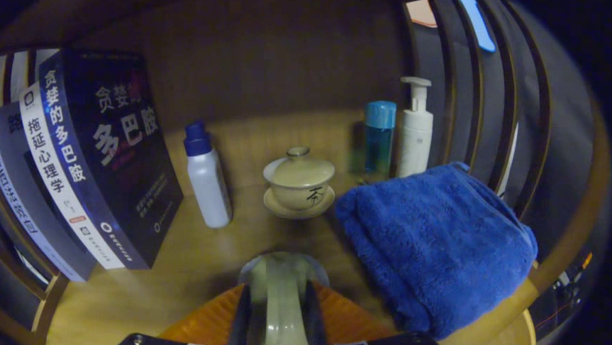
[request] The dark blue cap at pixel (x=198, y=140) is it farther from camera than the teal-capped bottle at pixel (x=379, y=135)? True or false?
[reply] false
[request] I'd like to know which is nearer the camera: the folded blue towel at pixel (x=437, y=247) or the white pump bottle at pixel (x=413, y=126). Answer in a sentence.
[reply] Comparing the folded blue towel at pixel (x=437, y=247) with the white pump bottle at pixel (x=413, y=126), the nearer to the camera is the folded blue towel.
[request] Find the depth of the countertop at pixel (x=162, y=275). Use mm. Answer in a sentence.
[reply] Relative to the camera, the countertop at pixel (x=162, y=275) sits at a depth of 182 millimetres.
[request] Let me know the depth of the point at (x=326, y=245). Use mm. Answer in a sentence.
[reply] Seen from the camera, the point at (x=326, y=245) lies at a depth of 225 millimetres.
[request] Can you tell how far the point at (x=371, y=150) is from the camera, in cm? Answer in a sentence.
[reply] Relative to the camera, the point at (x=371, y=150) sits at a depth of 29.3 centimetres.
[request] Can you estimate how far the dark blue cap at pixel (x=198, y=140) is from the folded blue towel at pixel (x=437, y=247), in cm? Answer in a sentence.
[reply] The vector from the folded blue towel at pixel (x=437, y=247) to the dark blue cap at pixel (x=198, y=140) has a length of 24.4 centimetres.
